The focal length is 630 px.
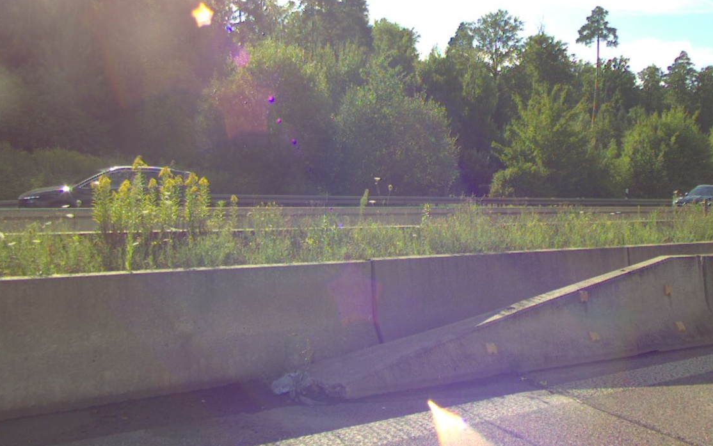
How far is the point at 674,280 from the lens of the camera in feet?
21.4

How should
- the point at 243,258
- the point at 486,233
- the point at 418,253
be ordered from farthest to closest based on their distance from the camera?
the point at 486,233 → the point at 418,253 → the point at 243,258

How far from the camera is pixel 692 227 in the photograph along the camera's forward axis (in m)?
8.89

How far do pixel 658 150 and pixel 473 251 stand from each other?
42.5 metres

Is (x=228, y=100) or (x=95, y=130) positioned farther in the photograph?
(x=95, y=130)

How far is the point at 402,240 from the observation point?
265 inches

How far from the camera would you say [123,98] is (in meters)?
42.1

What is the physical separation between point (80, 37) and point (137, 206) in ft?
122

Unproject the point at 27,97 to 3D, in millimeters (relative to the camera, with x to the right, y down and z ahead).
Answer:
(-17783, -6501, 32713)

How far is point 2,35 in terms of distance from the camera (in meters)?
41.7

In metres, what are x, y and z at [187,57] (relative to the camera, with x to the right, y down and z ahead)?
(-11.77, -11.00, 42.53)

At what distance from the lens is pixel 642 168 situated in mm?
43596

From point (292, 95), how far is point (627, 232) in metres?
21.1

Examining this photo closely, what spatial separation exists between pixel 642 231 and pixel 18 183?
878 inches

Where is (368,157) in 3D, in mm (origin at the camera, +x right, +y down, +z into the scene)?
(604, -3233, 32178)

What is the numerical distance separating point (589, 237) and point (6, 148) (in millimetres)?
27292

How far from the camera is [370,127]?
3117 cm

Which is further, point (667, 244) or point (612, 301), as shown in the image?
point (667, 244)

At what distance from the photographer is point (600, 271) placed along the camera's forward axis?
608 centimetres

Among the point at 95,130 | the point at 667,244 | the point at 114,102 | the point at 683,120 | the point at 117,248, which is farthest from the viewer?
the point at 683,120

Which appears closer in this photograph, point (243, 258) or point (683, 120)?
point (243, 258)

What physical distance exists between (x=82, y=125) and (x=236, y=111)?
15.4m

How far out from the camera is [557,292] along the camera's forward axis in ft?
18.9
